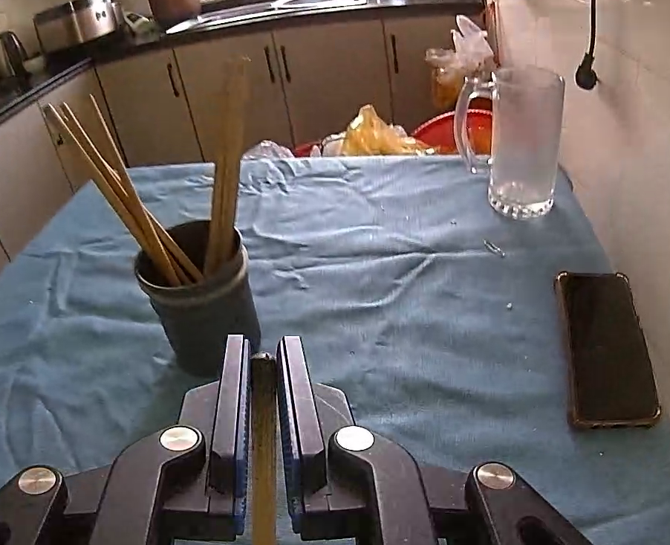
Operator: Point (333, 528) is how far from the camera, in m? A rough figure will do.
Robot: 0.07m
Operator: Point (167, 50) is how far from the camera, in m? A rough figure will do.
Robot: 1.40m
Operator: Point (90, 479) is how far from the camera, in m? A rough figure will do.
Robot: 0.07m
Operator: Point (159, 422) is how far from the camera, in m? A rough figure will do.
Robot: 0.32m
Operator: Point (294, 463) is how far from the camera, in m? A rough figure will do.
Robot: 0.08m
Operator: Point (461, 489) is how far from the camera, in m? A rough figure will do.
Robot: 0.08m
